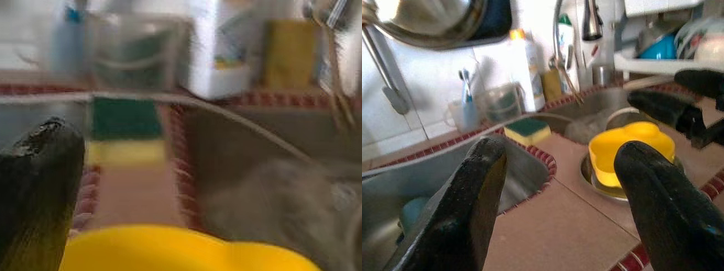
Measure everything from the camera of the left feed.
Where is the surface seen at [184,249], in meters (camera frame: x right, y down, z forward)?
(0.002, 0.052, 0.204)

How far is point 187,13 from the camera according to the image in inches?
20.61

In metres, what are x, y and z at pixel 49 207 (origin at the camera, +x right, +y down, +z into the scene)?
(-0.023, 0.013, 0.081)

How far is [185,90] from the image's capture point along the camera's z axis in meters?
0.543

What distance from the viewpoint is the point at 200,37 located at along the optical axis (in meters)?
0.510

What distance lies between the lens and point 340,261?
0.461 m

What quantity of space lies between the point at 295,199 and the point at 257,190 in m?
0.051

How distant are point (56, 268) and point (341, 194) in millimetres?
489

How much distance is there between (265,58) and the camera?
1.930ft

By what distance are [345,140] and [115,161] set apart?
1.098ft

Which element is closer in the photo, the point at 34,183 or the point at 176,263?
the point at 34,183

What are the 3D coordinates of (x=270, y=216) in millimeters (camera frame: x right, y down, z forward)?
(100, 91, 503)

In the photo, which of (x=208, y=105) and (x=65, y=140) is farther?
(x=208, y=105)

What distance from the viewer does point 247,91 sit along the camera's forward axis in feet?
1.857

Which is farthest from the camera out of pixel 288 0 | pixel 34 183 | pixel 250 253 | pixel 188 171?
pixel 288 0

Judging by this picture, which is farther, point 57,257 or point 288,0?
point 288,0

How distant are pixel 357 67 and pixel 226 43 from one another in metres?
0.183

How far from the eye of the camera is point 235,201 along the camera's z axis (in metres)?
0.479

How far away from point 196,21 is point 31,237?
1.523ft

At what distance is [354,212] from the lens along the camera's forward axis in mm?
503

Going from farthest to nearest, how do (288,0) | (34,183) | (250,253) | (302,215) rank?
1. (288,0)
2. (302,215)
3. (250,253)
4. (34,183)

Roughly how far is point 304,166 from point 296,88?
11.1 centimetres

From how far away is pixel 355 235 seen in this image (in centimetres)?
48.4
